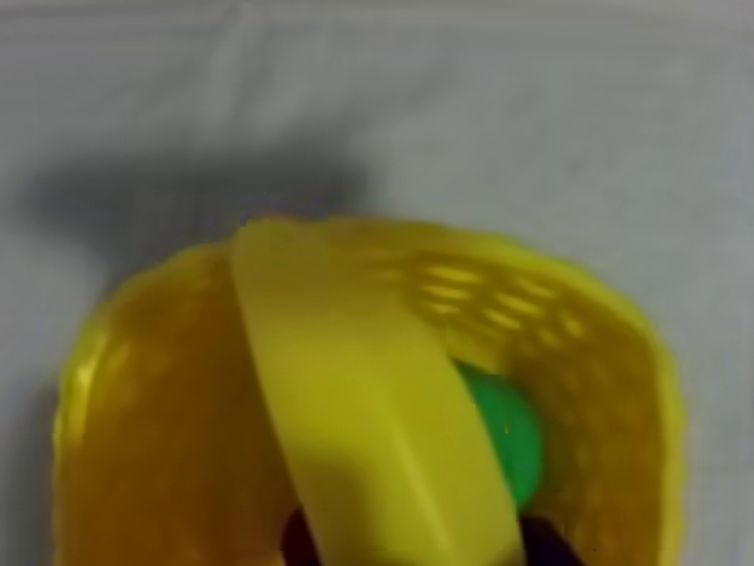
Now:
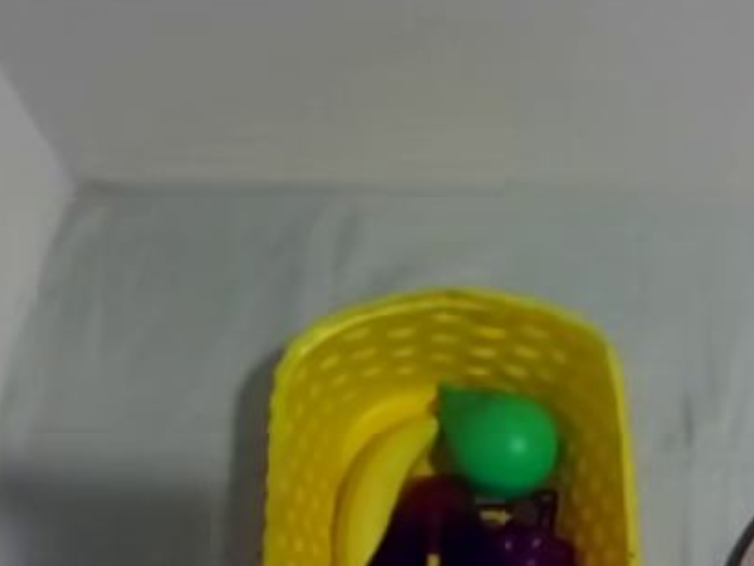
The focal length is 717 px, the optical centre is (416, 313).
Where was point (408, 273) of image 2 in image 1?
[340, 128]
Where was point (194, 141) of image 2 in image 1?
out of view
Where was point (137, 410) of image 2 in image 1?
out of view
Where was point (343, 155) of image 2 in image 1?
out of view
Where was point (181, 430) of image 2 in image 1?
[30, 375]
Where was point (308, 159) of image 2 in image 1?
out of view
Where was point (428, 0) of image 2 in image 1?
out of view
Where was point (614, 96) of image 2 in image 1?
out of view
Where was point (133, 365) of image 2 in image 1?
out of view
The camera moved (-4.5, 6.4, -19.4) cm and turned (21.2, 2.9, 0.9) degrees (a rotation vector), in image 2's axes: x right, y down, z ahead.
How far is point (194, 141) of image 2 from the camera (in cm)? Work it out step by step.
Match in image 1: out of view, so can't triangulate
Depth ~ 52.0 cm
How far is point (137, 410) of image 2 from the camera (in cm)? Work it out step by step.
Match in image 1: out of view, so can't triangulate
Depth ~ 47.5 cm
